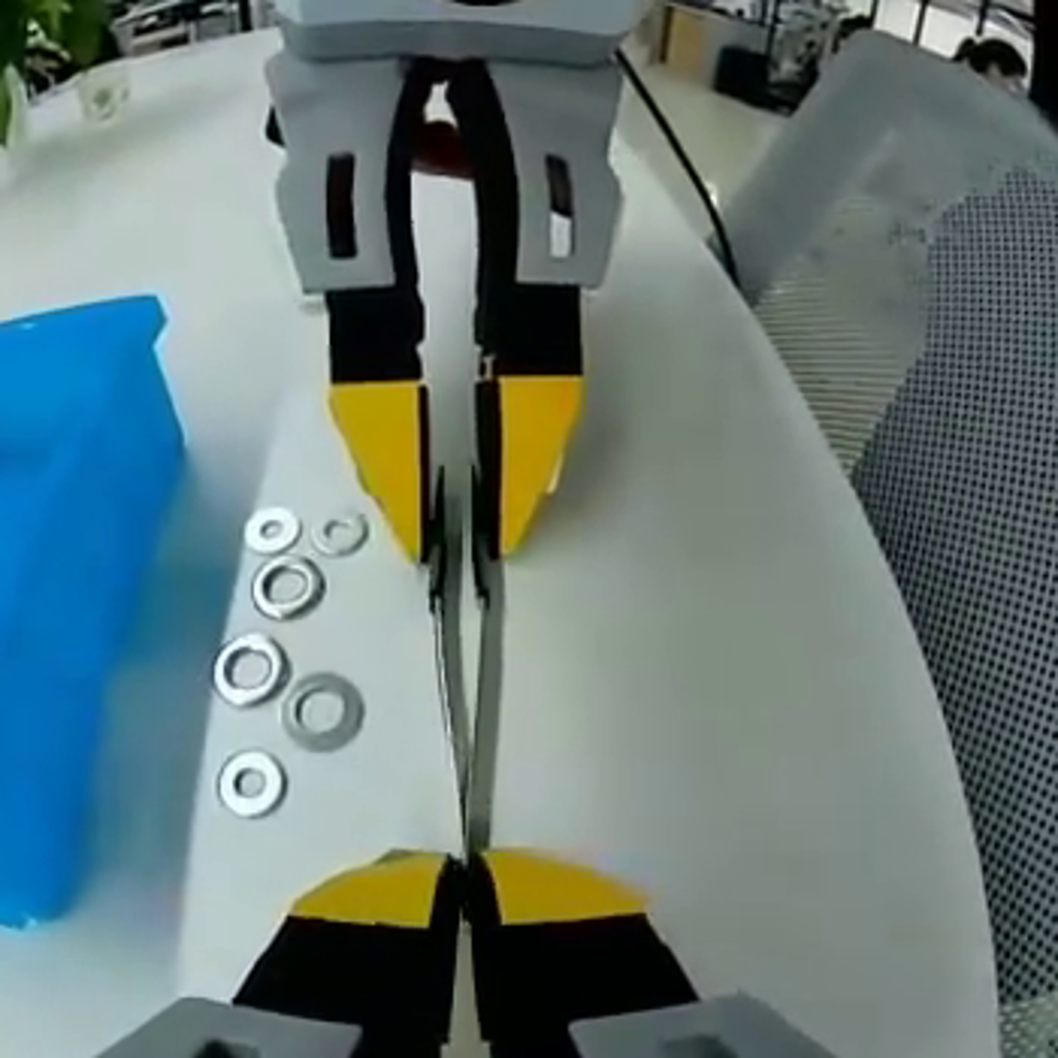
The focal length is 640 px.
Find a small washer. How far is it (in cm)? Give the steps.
Location: (321, 684)
Edges: (282, 713), (361, 713)
Size in the image = 361 - 282 = 79 px
Actual size ~ 1.9 cm
Depth = focal length * actual size / size in the image = 640 * 1.9 / 79 = 15.4 cm
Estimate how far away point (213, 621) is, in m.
0.16
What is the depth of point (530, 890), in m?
0.09
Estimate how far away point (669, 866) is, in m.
0.12
